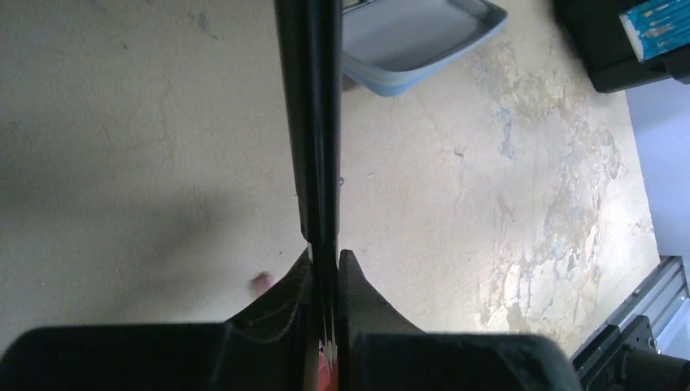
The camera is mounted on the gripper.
[request] I'd like to know which is nearer the camera: point 292,293 or point 39,63. Answer in a sentence.
[reply] When point 292,293 and point 39,63 are compared by distance to the camera, the closer is point 292,293.
[request] Now find how far point 521,50 is from point 67,271. Answer in a sentence.
[reply] Measured in 3D, the distance from point 67,271 to point 521,50 is 45.4 cm.
[request] How far is point 144,197 from point 39,63? Answer in a sentence.
[reply] Measured in 3D, the distance from point 144,197 to point 39,63 is 7.7 cm.
[request] I need to know: is point 532,32 nearer the camera than point 144,197 is? (Y/N)
[reply] N.
[request] I'm wondering how far point 292,293 is from point 532,32. Tell me briefly.
[reply] Going straight from point 532,32 to point 292,293 covers 45.5 cm.
[request] Which one is more distant from the lens: point 521,50 or point 153,19? Answer in a sentence.
[reply] Between point 521,50 and point 153,19, the object deeper in the scene is point 521,50.
[request] Compute the depth of point 67,271 in camera coordinates. Answer in a sentence.
[reply] As far as I can tell, point 67,271 is 16.3 cm from the camera.
